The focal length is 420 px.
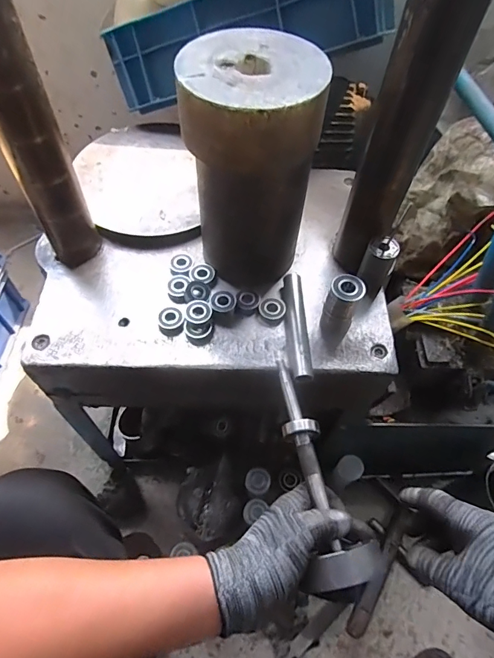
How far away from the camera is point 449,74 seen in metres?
0.386

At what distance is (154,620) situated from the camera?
12.56 inches

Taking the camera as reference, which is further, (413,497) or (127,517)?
(127,517)

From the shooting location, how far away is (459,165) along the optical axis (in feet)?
2.309

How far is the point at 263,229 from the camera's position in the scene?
0.495 m

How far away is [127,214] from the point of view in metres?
0.611

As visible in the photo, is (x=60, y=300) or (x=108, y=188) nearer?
(x=60, y=300)

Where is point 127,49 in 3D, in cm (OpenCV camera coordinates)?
(-18.7, -43.6, 66.1)

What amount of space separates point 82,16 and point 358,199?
2.518 feet

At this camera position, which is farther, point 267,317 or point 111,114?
point 111,114

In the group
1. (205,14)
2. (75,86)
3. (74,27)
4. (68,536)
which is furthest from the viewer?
(75,86)

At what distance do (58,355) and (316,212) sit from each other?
1.400ft

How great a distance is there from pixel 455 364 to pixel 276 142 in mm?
428

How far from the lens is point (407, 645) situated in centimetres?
73.1

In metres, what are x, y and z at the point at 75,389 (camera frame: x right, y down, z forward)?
(-0.229, 0.081, 0.568)

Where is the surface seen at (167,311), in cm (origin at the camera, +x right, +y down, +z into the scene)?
(-10.1, -2.3, 53.9)

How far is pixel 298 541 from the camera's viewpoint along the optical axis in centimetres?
34.7

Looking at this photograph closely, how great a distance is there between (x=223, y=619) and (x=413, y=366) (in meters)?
0.458

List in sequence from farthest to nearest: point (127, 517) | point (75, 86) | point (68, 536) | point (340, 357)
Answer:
1. point (75, 86)
2. point (127, 517)
3. point (340, 357)
4. point (68, 536)

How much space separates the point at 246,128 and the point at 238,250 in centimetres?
17.0

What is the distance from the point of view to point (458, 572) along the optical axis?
1.157ft

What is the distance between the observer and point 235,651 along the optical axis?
2.355ft

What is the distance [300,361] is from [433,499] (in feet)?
0.629
